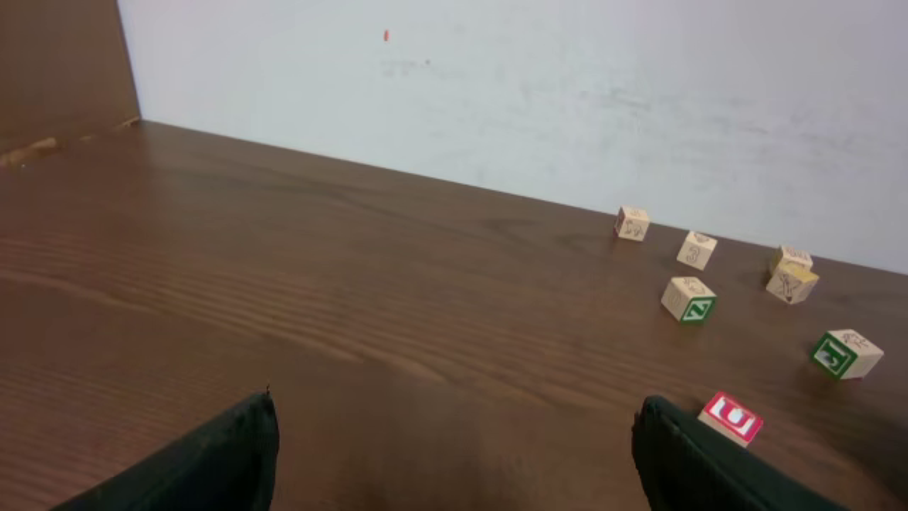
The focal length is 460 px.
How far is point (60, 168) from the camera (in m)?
0.506
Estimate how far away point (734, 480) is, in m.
0.063
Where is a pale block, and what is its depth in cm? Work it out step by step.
Pixel: (698, 247)
Edge pixels: (689, 265), (704, 234)
Span in the image = sqrt((704 - 689)^2 + (265 - 234)^2) = 34 px
Physical span: about 3.7 cm
Depth = focal length * physical span / span in the image = 460 * 3.7 / 34 = 50.1 cm
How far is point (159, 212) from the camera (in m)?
0.456
